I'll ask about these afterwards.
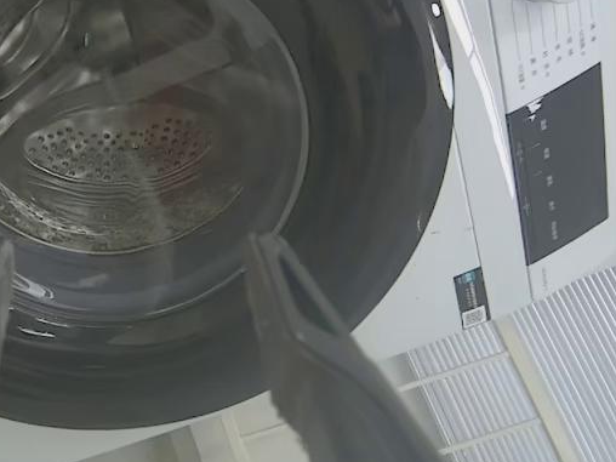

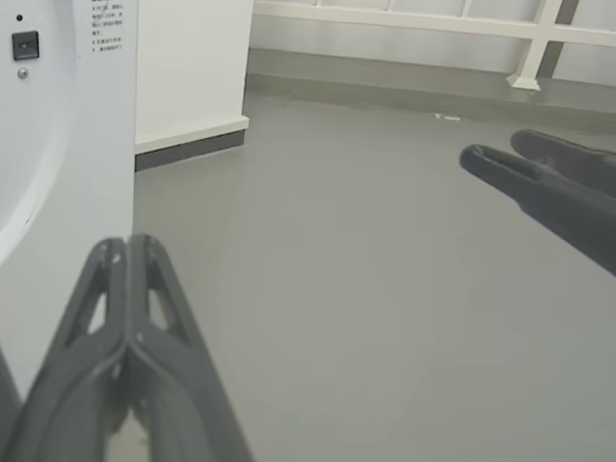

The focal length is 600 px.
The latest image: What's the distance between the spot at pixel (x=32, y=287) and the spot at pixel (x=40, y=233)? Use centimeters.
approx. 6.2 centimetres
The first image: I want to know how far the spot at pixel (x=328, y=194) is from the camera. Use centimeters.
approx. 48.0 centimetres
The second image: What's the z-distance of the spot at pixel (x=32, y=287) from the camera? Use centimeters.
approx. 53.2 centimetres
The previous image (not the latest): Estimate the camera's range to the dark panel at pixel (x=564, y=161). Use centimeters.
approx. 56.8 centimetres
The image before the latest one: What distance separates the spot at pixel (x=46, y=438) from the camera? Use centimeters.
approx. 56.4 centimetres
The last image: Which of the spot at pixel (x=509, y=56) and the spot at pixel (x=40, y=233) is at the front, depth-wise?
the spot at pixel (x=40, y=233)
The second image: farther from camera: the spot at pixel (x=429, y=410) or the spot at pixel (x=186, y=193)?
the spot at pixel (x=186, y=193)
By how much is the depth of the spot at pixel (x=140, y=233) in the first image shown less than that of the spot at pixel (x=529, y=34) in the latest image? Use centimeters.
149.7 centimetres
